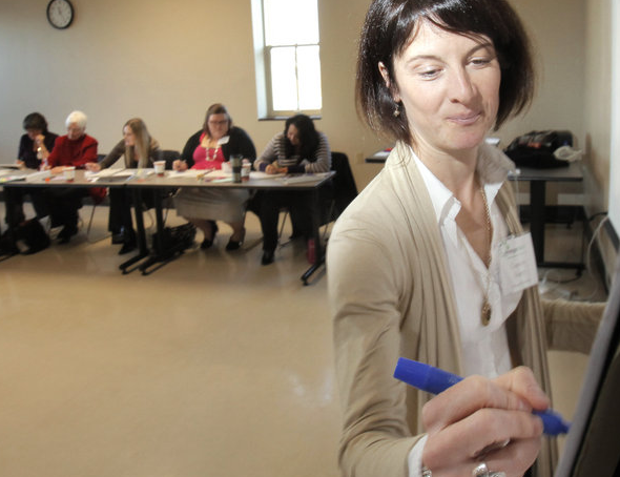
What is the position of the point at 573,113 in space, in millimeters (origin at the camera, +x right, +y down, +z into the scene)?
(2470, -1165, 6345)

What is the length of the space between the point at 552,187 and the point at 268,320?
146 inches

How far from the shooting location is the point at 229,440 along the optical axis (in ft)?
9.36

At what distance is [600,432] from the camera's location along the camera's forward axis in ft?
0.77

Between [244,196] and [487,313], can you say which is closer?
[487,313]

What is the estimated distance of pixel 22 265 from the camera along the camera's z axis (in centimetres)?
569

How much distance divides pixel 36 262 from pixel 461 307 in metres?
5.49

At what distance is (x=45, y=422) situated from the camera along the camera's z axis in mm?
3077

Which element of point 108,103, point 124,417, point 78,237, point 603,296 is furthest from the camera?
point 108,103

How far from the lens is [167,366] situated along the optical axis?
11.8 ft

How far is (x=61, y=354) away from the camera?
382cm

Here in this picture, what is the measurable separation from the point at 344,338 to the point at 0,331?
13.1 ft

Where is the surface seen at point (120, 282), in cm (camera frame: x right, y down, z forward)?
(-145, 33, 513)

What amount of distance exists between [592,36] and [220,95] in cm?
399

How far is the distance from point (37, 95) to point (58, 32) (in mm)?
832

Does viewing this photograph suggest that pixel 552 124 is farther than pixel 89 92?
No

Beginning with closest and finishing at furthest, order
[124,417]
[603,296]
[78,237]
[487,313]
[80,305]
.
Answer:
[487,313] → [124,417] → [603,296] → [80,305] → [78,237]

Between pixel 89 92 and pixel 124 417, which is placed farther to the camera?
pixel 89 92

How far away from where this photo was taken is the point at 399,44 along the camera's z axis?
86 cm

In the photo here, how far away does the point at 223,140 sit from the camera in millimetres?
5969

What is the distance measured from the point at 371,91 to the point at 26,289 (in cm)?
464

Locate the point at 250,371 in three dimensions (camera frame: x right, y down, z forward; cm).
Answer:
(-31, 70, 351)

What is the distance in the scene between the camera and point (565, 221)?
6.16 m
